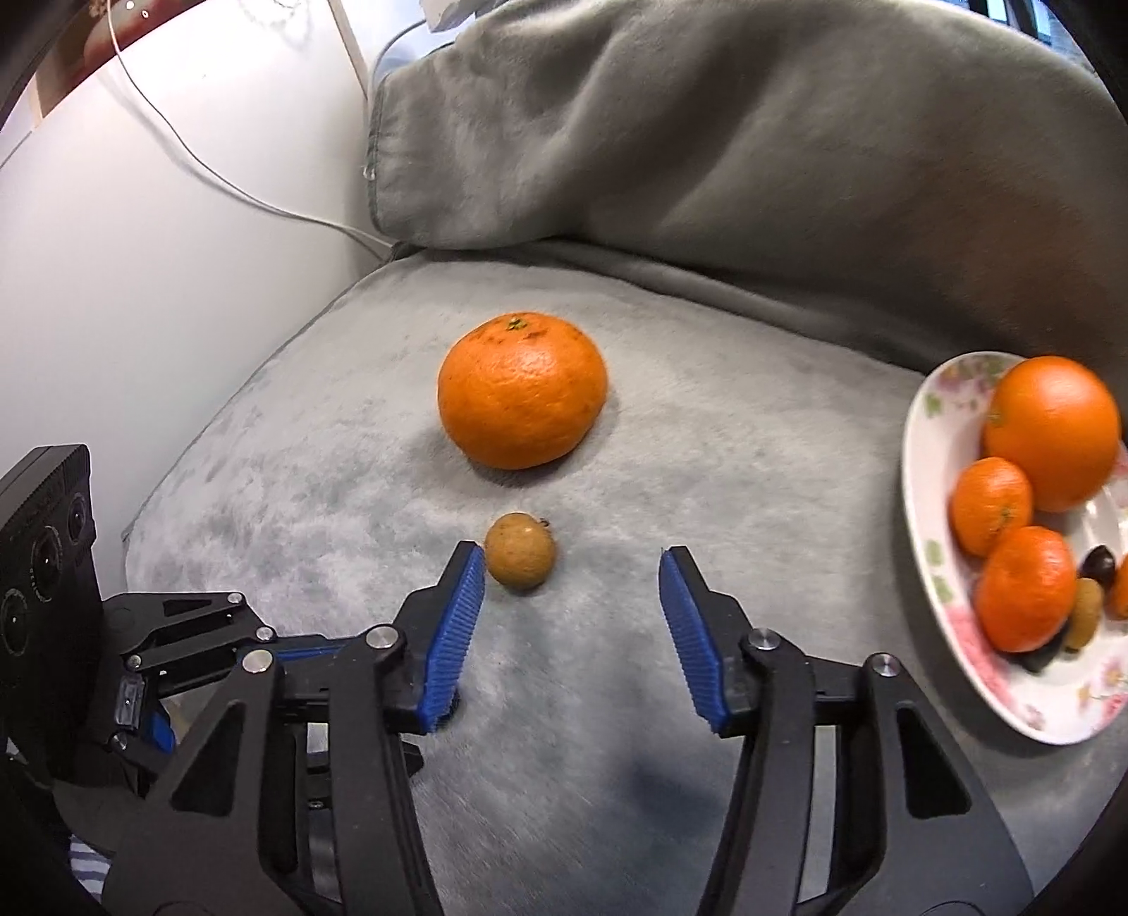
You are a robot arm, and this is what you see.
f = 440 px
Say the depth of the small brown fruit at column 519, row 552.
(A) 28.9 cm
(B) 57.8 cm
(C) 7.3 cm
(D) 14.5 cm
D
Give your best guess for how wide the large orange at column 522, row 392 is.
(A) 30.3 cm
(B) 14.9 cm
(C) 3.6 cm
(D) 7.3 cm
D
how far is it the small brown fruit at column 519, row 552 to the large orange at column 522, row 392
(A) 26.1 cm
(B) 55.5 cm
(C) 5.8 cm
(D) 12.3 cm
C
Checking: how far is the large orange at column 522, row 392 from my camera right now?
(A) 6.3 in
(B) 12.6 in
A
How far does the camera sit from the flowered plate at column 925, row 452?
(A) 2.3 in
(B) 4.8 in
B
